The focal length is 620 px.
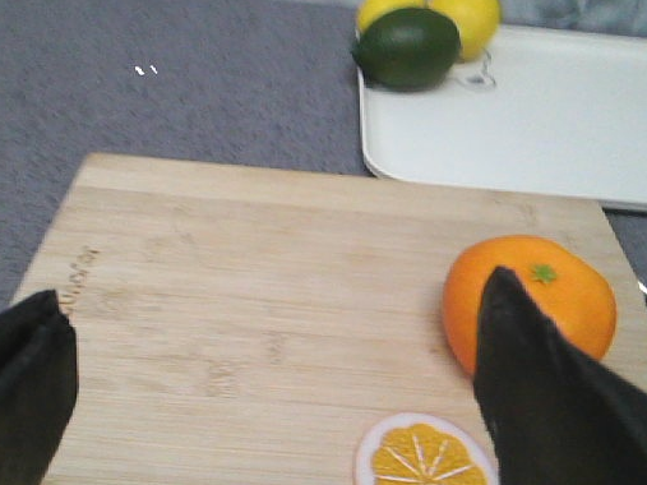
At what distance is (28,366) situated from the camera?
0.281 feet

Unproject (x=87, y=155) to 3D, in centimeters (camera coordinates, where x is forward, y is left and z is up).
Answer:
(41.5, 16.0, 5.9)

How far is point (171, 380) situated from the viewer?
0.928 ft

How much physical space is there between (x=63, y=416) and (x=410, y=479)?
0.19 meters

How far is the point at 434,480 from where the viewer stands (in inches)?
10.34

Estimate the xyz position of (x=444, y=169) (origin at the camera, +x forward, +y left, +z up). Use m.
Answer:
(0.447, -0.086, 0.052)

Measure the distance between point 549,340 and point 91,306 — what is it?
26.0cm

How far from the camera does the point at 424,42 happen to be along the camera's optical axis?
48.2 centimetres

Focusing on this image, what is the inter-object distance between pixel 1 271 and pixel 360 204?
20.7 centimetres

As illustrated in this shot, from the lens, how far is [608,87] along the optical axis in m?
0.56

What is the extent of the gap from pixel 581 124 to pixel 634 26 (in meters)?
0.25

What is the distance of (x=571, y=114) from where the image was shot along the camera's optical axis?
20.57 inches

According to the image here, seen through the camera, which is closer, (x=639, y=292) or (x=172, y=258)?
(x=172, y=258)

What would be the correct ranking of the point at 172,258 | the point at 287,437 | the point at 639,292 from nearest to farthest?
the point at 287,437
the point at 172,258
the point at 639,292

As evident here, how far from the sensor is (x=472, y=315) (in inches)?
11.03

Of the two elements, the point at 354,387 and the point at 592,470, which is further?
the point at 354,387

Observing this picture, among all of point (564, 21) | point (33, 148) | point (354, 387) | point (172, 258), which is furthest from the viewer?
point (564, 21)

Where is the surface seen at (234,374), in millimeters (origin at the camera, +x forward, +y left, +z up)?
(289, 41, -60)

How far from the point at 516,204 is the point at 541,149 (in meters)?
0.10

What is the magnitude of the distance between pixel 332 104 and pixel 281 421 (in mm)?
294

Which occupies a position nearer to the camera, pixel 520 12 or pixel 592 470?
pixel 592 470

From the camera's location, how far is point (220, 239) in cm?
34.9

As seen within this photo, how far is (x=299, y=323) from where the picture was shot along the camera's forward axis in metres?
0.32
